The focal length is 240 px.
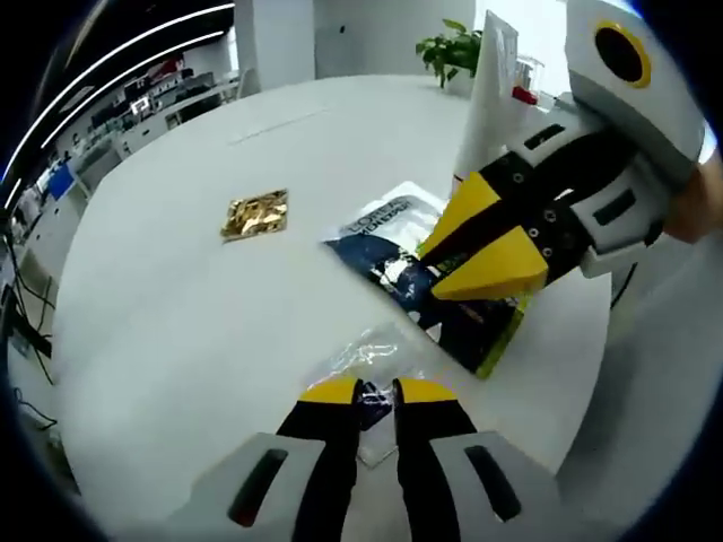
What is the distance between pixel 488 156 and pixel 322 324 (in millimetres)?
186

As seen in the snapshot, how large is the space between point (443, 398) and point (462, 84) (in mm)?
1033

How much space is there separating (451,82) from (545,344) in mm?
981

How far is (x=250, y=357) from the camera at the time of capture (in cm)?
12.9

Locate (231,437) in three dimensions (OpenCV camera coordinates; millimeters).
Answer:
(-78, 96, 96)

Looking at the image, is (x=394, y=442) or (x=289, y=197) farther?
(x=289, y=197)

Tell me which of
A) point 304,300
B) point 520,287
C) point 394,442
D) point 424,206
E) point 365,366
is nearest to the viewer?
point 520,287

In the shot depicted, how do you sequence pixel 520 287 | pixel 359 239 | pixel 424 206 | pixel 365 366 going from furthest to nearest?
pixel 424 206
pixel 359 239
pixel 365 366
pixel 520 287

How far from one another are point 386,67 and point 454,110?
8.130 feet

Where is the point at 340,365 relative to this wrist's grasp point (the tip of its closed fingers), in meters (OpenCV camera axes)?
(-0.012, 0.004, 0.005)

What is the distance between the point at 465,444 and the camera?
5.3 centimetres

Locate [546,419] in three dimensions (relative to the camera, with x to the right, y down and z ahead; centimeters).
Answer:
(11.8, 9.8, 10.0)

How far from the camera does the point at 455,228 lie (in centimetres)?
9.5

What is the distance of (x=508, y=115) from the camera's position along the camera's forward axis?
14.7 centimetres

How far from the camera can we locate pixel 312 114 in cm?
41.8

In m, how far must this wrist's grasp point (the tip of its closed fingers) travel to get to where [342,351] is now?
0.015

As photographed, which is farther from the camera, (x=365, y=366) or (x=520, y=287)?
(x=365, y=366)

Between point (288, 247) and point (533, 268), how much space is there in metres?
0.167

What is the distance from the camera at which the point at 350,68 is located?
2.286 m

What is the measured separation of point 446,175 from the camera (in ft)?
0.853

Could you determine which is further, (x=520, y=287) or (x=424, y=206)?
(x=424, y=206)

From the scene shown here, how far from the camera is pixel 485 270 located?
8.1 centimetres

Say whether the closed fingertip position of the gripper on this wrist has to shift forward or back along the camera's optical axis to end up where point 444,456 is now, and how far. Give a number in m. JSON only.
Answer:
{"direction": "back", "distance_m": 0.076}

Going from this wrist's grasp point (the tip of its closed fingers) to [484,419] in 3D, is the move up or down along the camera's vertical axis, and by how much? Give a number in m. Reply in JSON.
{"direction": "down", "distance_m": 0.036}

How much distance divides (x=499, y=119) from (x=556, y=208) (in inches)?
4.90

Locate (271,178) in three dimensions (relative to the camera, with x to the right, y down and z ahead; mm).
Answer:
(-111, -107, 249)

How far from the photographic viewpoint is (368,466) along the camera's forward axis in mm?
93
